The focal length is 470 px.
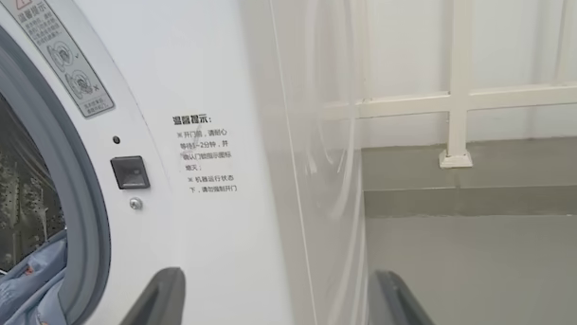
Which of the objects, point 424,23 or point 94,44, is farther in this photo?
point 424,23

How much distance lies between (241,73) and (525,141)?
1.177m

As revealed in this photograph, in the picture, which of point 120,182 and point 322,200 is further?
point 322,200

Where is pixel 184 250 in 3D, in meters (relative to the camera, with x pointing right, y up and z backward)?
(-0.067, -0.056, -0.292)

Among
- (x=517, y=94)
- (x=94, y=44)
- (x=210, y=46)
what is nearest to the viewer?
(x=210, y=46)

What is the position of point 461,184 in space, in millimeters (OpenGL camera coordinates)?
(402, -53, -1105)

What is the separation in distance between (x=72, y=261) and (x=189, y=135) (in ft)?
0.552

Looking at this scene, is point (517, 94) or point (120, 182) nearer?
point (120, 182)

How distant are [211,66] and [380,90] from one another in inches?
39.68

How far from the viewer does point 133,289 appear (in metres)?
0.346

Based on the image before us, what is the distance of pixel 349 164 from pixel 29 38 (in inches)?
14.77

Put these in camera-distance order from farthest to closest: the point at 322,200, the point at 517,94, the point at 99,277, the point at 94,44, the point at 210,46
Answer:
the point at 517,94, the point at 322,200, the point at 99,277, the point at 94,44, the point at 210,46

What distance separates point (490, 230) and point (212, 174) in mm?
911

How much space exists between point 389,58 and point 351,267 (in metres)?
0.720

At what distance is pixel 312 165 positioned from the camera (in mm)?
364

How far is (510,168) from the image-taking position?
1133 mm

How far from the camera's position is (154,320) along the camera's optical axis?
83 mm

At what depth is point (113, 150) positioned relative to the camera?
0.979 feet

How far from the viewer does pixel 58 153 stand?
12.05 inches

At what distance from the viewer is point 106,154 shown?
301 millimetres

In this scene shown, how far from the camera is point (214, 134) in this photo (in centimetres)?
25.6

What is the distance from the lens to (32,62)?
0.955ft

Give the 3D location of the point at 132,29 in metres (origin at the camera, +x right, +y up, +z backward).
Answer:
(-0.079, 0.066, -0.247)
